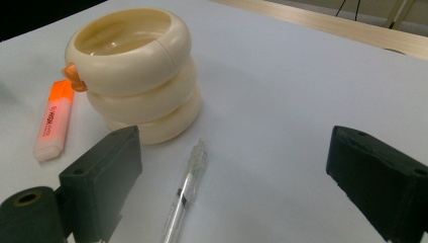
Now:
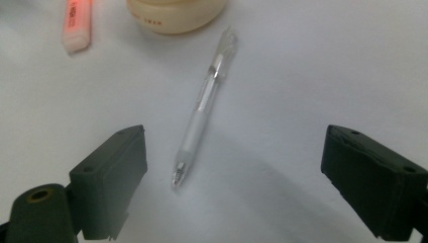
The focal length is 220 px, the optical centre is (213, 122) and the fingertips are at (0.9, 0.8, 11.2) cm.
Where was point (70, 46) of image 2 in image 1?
[41, 156]
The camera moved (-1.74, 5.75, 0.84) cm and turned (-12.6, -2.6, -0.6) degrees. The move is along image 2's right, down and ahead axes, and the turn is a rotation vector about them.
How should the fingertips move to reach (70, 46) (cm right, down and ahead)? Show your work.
Same point in image 1: (41, 156)
Lens distortion: small
With the camera's turn undone = (41, 156) rotated by (12.6, 2.6, 0.6) degrees = (58, 105)
Disparity in y = 105 - 46 = 59 px
Pixels from centre = 105 - 122 = -17 px
Depth = (focal length × move down - pixels from centre × move ahead) / disparity = (220 × 5.75 - (-17) × 0.84) / 59 = (1265 - (-14.28)) / 59 = 1279.28 / 59 = 21.7 cm
Right of the camera = (x - centre x) × depth / focal length = (70 - 213) × 21.7 / 220 = -14.1 cm
Down from the camera = (y - centre y) × depth / focal length = (46 - 122) × 21.7 / 220 = -7.5 cm
Offset = (right, down, depth) - fingertips = (-14.1, -7.5, 21.7) - (0.9, 0.8, 11.2) = (-15.0, -8.3, 10.5) cm
Would closing now pinch that exact spot? no
